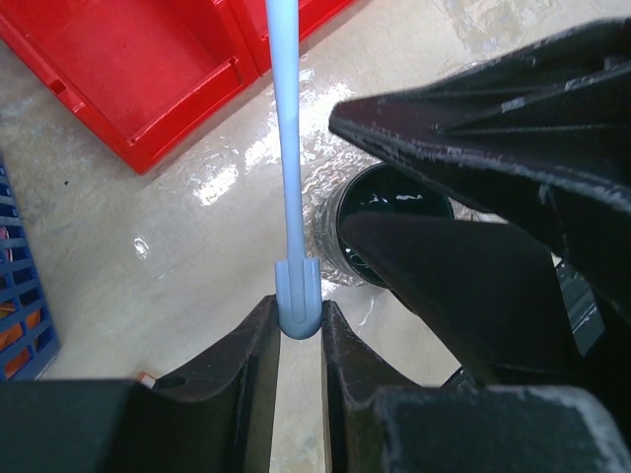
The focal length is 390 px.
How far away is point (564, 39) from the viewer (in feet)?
0.32

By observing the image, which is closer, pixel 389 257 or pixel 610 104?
pixel 610 104

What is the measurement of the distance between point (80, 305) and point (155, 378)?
3.22 inches

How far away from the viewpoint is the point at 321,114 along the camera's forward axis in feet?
1.12

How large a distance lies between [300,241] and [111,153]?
9.42 inches

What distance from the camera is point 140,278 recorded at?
0.31 metres

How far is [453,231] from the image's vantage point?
5.62 inches

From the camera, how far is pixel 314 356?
34.2 centimetres

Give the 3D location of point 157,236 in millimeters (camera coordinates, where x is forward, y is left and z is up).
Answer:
(309, 133, 3)

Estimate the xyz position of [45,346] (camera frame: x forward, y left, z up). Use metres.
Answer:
(0.260, 0.189, -0.073)

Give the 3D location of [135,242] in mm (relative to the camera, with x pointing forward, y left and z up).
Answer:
(305, 149, -3)

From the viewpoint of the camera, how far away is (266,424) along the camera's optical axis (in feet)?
0.30

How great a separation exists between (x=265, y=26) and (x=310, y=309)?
0.29 meters

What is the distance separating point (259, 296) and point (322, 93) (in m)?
0.19

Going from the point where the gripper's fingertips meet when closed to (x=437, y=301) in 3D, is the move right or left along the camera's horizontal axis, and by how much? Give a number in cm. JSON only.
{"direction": "right", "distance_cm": 4.5}

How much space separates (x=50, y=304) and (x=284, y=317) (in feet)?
0.83

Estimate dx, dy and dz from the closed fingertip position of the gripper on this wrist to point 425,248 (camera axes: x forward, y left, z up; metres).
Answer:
(-0.010, -0.045, 0.021)

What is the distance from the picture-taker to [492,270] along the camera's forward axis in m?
0.13

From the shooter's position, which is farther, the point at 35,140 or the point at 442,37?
the point at 442,37

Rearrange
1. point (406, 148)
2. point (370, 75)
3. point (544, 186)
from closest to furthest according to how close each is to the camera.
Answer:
point (544, 186)
point (406, 148)
point (370, 75)

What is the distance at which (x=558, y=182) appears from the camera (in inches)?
2.64

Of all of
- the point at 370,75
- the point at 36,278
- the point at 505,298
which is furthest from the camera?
the point at 370,75

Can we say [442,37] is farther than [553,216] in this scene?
Yes

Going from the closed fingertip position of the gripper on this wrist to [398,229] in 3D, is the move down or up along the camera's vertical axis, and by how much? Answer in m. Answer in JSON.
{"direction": "up", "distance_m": 0.028}

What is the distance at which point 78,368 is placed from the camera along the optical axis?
29.5 centimetres

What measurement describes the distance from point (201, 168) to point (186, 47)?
0.10m

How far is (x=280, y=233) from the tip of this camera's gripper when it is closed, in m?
0.19
